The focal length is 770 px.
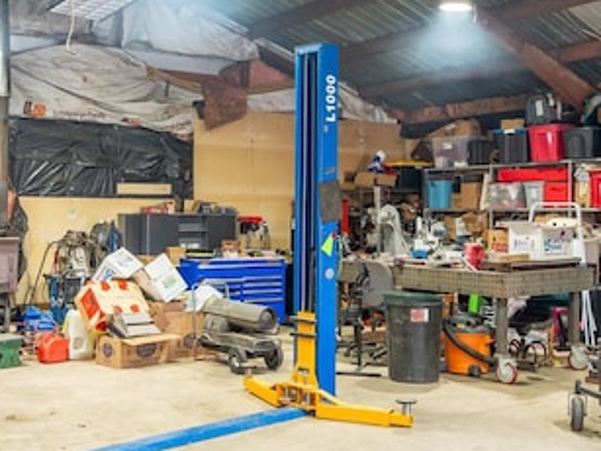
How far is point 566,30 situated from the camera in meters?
8.05

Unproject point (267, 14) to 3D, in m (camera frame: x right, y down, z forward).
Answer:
(-0.41, -2.60, 9.44)

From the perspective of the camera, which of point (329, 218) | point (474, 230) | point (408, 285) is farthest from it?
point (474, 230)

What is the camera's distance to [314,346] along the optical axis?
5135 mm

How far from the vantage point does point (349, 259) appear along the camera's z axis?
719 cm

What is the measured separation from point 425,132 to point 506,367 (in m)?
5.69

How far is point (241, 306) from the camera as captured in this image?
276 inches

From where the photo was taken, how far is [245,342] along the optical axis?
6598 mm

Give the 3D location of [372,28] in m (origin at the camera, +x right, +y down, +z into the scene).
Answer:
(0.87, -2.37, 9.20)

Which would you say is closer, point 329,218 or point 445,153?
point 329,218

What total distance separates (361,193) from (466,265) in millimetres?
4354

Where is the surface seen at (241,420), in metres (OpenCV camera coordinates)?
(-0.35, 1.16, 4.71)

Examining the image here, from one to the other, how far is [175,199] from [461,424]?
5.46 m

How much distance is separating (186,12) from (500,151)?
4179 mm

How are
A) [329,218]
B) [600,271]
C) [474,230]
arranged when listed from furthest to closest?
[474,230], [600,271], [329,218]

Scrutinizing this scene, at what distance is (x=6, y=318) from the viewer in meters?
7.29

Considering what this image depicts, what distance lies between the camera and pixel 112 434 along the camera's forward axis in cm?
463

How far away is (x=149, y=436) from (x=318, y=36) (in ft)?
20.7

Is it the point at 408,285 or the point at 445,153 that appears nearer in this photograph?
the point at 408,285

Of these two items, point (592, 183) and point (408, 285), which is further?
point (592, 183)

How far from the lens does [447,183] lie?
10118mm

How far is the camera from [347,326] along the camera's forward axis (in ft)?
27.7

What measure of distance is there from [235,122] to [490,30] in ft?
11.3
